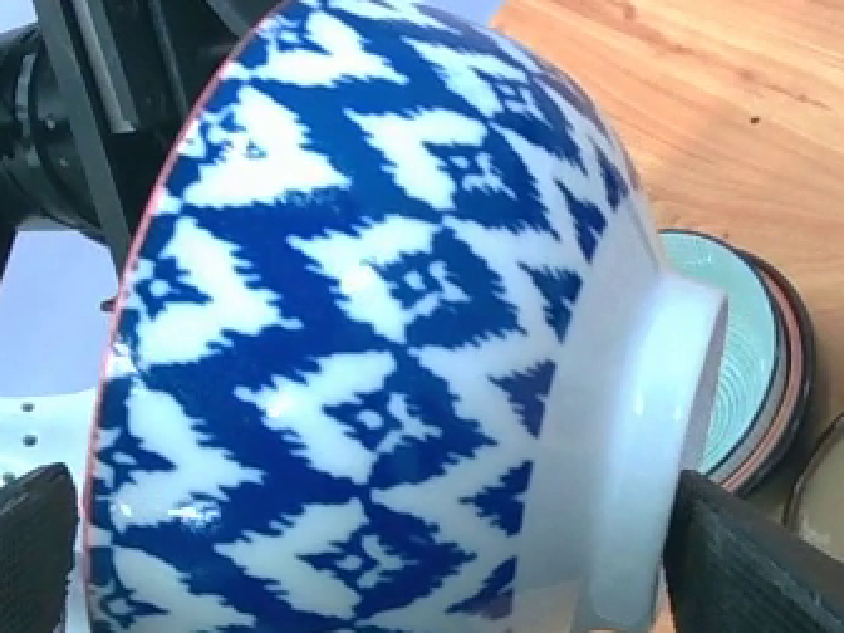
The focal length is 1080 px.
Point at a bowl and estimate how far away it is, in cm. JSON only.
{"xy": [408, 393], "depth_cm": 11.0}
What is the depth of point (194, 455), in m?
0.109
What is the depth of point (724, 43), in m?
0.568
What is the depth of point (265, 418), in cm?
10.8
